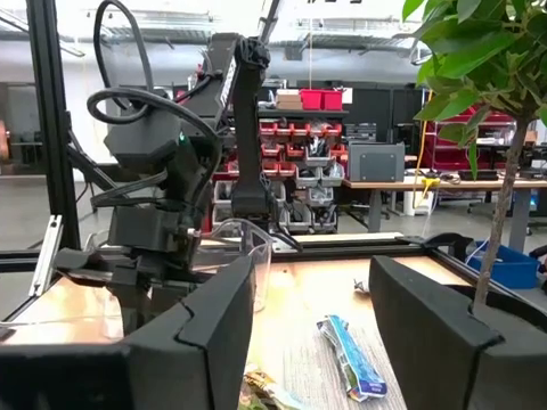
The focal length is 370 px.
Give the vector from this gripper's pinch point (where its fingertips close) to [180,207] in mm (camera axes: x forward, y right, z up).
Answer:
(242, -100, 16)

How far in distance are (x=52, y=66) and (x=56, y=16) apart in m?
0.093

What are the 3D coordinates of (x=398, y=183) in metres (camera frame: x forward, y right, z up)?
(2.391, 0.815, 0.137)

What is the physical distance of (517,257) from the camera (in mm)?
2524

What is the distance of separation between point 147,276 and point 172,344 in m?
0.298

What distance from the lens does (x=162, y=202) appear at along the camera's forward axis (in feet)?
1.127

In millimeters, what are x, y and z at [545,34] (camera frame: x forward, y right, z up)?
(220, 165, 103)

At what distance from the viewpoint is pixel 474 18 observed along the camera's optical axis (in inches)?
9.30

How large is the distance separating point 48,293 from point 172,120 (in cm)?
43.6

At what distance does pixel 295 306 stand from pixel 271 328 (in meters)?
0.079

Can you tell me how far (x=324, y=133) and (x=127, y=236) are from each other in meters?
2.260

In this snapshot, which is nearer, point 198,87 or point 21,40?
point 198,87

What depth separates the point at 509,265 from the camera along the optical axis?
8.032 feet

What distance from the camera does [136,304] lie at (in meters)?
0.333

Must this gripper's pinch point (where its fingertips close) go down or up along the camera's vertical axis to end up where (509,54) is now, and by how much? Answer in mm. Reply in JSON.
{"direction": "up", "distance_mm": 117}

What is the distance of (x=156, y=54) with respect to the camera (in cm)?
438.6

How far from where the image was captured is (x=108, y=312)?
53.1 cm

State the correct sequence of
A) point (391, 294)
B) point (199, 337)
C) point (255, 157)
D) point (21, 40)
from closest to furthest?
point (199, 337)
point (391, 294)
point (255, 157)
point (21, 40)

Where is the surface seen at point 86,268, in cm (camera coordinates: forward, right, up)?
(34.0, -17.3, -5.9)

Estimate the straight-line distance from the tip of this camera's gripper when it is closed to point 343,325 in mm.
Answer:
402

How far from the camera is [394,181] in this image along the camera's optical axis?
7.892 feet

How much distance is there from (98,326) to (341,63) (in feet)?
15.205

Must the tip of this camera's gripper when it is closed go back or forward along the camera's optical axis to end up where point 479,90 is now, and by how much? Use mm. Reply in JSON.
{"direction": "forward", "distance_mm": 158}

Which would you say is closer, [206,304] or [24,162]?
[206,304]

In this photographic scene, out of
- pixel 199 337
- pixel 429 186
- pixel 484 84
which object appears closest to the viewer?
pixel 199 337

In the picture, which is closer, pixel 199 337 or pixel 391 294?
pixel 199 337

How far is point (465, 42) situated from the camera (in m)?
0.240
